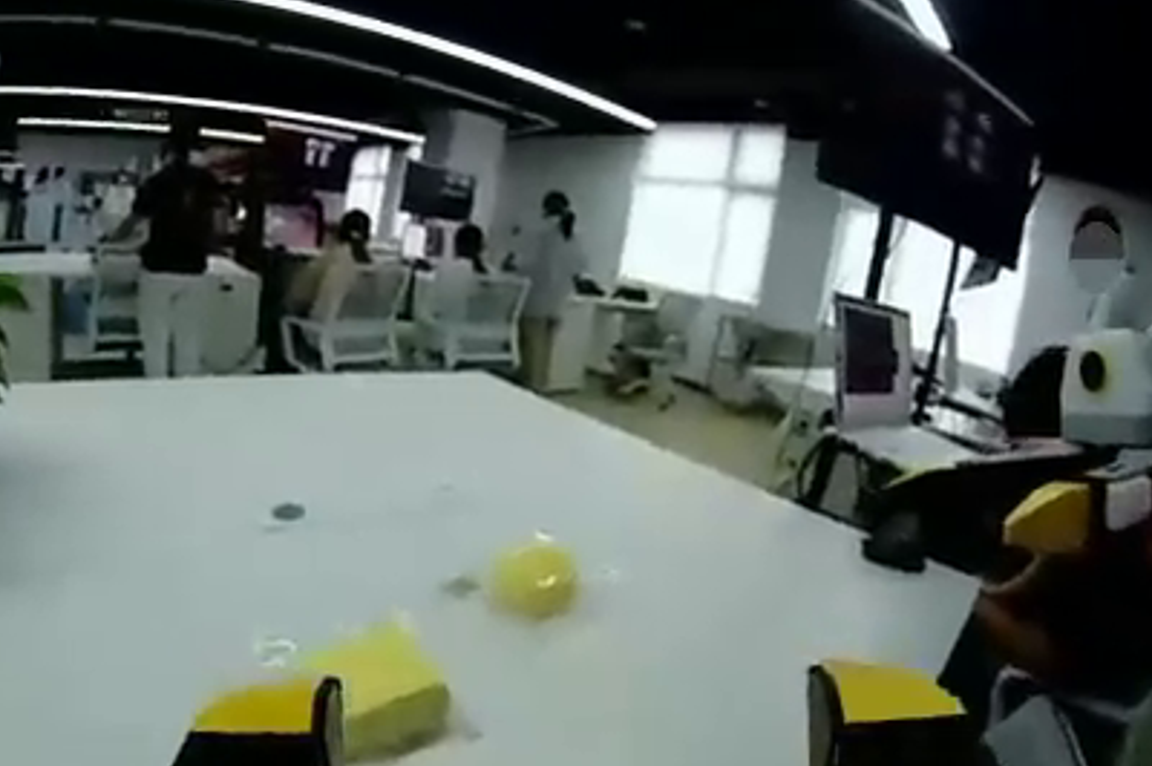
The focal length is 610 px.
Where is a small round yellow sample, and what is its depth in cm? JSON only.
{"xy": [537, 577], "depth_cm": 53.7}
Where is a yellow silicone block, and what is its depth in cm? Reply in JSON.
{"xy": [396, 692], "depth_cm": 34.4}
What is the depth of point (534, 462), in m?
0.94
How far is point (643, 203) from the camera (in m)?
6.05
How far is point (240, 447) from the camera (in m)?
0.76
